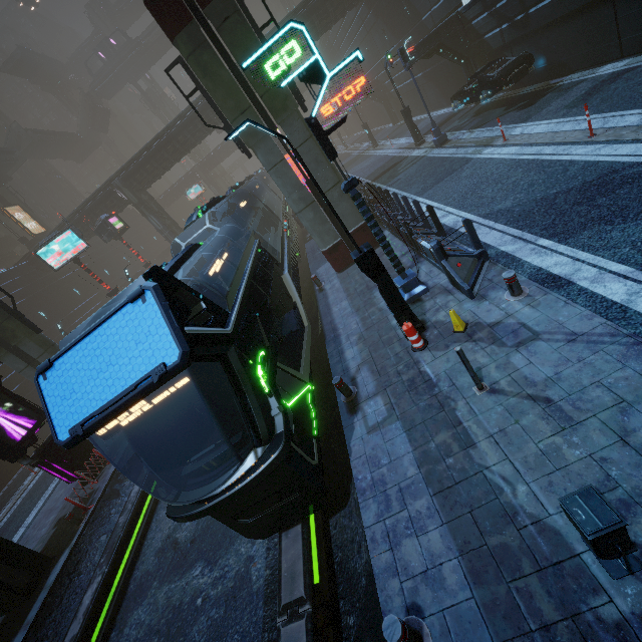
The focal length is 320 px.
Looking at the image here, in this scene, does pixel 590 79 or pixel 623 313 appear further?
pixel 590 79

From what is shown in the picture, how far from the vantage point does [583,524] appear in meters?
2.91

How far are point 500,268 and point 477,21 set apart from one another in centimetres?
1831

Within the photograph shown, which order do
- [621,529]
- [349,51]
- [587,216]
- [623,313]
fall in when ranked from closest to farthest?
[621,529] < [623,313] < [587,216] < [349,51]

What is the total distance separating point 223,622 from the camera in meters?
6.53

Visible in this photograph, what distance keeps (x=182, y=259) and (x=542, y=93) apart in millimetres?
17853

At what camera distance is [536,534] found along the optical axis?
382 centimetres

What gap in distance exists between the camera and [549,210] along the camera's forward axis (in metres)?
8.23

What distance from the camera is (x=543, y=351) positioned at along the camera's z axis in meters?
5.48

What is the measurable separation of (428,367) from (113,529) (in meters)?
11.0

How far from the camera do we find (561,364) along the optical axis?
16.8 feet

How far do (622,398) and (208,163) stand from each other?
63524 mm

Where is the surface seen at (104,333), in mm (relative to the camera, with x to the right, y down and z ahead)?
(-3091, 179, 4590)

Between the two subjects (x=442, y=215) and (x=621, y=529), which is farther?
(x=442, y=215)

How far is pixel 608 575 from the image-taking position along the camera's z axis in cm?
327

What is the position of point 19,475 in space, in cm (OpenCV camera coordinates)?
(-1953, 1004, 2080)

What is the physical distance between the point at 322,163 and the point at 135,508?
13.3 m

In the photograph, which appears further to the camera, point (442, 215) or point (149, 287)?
point (442, 215)

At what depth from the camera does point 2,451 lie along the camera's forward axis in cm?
1116

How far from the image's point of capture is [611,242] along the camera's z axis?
6.31m

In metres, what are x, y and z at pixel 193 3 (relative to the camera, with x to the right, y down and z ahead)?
(-3.81, -9.47, 9.57)

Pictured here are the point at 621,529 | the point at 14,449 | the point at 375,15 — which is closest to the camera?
the point at 621,529

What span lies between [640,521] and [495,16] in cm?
2238
